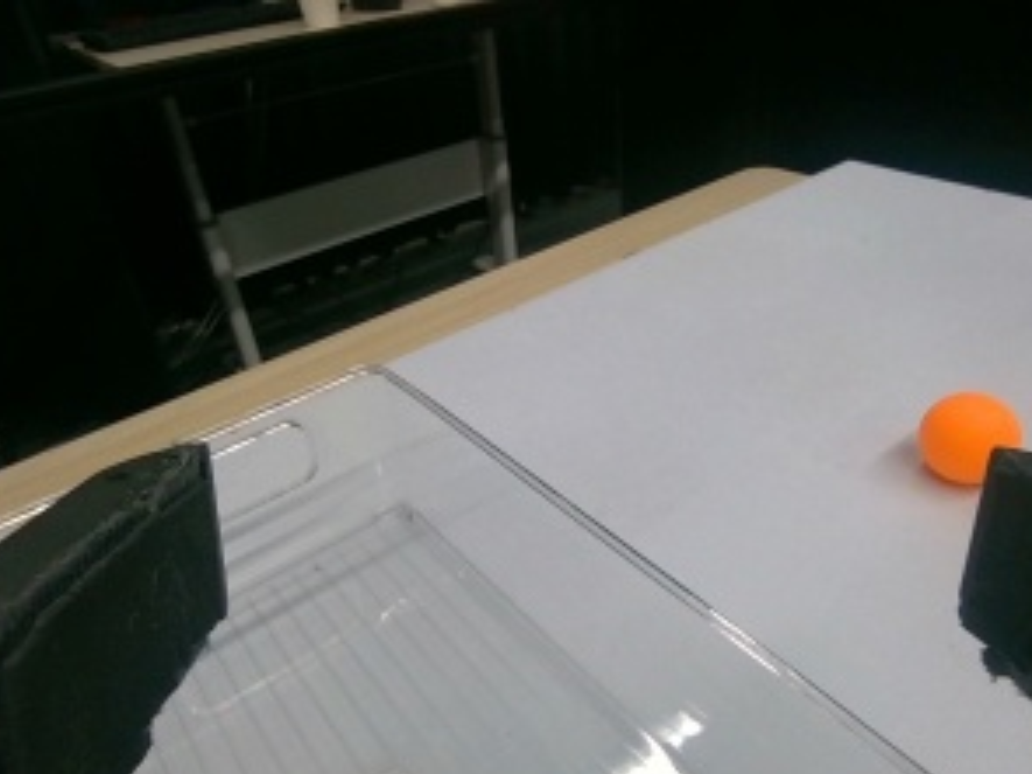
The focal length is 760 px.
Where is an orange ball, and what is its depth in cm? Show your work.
Location: (970, 425)
Edge pixels: (931, 470), (998, 403)
Size in the image = √((998 − 931)² + (470 − 403)²) = 95 px
Physical size ≈ 4.0 cm
Depth = focal length × physical size / size in the image = 760 × 4.0 / 95 = 32.0 cm
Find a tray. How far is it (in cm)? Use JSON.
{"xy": [467, 677], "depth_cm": 28.4}
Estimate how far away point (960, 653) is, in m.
0.276
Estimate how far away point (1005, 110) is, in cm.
72.0
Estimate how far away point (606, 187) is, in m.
2.492
